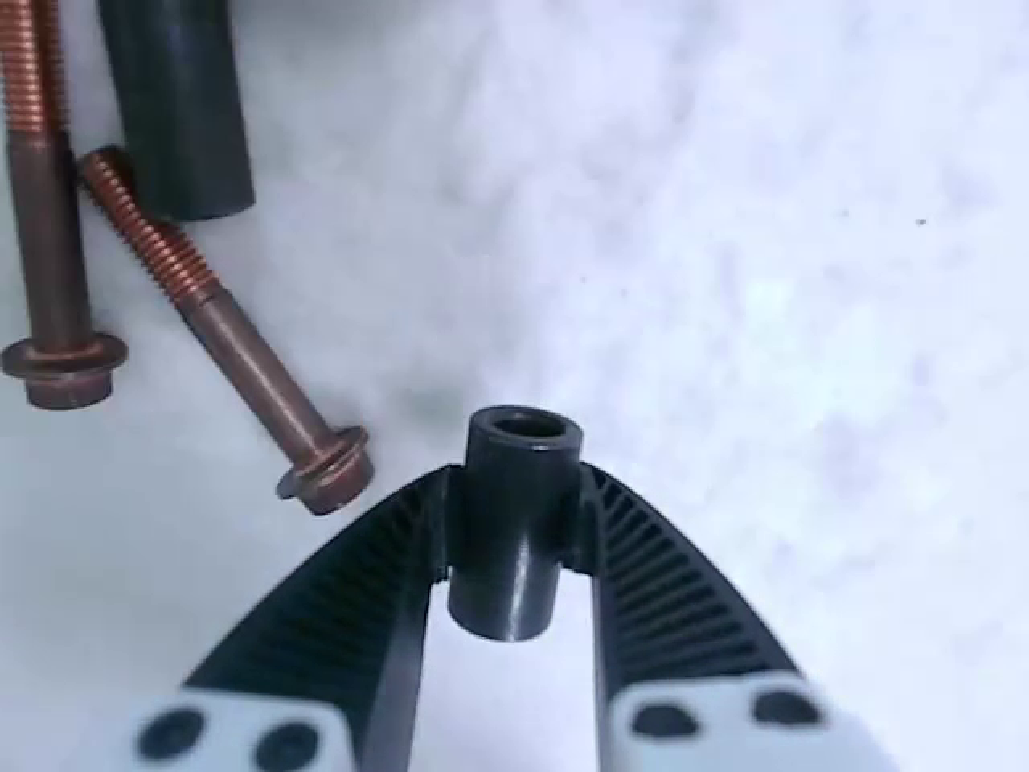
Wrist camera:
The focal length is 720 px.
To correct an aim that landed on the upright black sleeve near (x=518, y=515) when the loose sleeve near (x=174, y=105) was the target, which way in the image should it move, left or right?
left
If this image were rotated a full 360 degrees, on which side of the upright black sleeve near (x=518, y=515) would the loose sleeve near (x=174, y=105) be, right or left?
left
